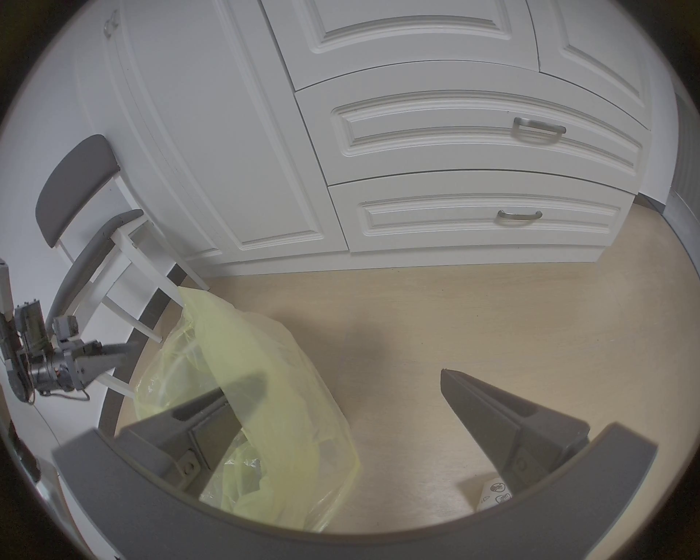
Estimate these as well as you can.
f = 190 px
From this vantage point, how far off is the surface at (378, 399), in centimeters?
approx. 32 centimeters
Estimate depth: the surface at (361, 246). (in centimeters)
approx. 47 centimeters
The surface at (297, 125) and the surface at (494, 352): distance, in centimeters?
approx. 56 centimeters
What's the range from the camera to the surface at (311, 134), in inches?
approx. 11 inches
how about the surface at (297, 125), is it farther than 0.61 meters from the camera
no
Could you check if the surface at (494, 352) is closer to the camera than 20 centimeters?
no
